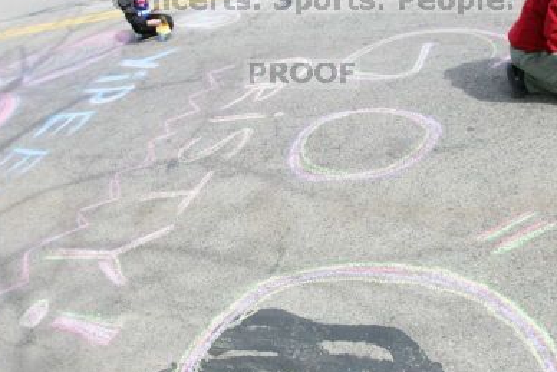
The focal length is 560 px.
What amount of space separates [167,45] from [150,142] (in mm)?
2749

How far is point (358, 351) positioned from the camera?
271 cm

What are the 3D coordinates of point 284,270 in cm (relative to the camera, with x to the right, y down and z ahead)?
(4, 51, 335)

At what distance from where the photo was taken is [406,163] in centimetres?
396

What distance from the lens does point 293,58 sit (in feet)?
19.9

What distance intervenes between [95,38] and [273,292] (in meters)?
6.78

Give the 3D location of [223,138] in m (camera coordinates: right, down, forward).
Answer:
(-0.48, -0.41, 4.94)

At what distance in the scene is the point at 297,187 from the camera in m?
4.04

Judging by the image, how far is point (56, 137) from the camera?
5.98 m

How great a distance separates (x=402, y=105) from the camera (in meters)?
4.64

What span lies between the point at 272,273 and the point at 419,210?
101cm

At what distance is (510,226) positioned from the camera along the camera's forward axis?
10.4 feet

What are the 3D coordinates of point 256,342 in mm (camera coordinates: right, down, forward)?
(-114, 819, 2922)

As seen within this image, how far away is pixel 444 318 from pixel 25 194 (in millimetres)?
3883

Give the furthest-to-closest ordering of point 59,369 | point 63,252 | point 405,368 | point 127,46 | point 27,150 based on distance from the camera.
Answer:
point 127,46 → point 27,150 → point 63,252 → point 59,369 → point 405,368

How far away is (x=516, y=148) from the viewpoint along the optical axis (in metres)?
3.78

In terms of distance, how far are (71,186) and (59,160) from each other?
630 mm

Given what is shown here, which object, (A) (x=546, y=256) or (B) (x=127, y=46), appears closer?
(A) (x=546, y=256)

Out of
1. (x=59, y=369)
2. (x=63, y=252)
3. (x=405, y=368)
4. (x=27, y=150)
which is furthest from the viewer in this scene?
(x=27, y=150)

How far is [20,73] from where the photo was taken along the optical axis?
8243 millimetres

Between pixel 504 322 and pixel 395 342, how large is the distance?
53 centimetres

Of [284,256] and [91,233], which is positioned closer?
[284,256]

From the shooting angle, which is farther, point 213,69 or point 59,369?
point 213,69
